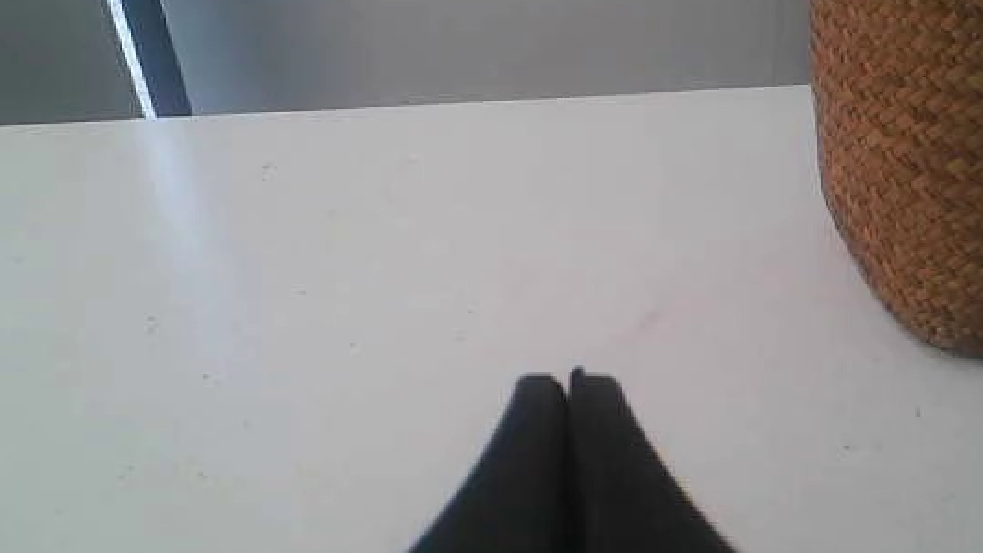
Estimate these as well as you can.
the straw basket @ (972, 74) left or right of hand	right
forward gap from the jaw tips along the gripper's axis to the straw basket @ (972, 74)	241 millimetres
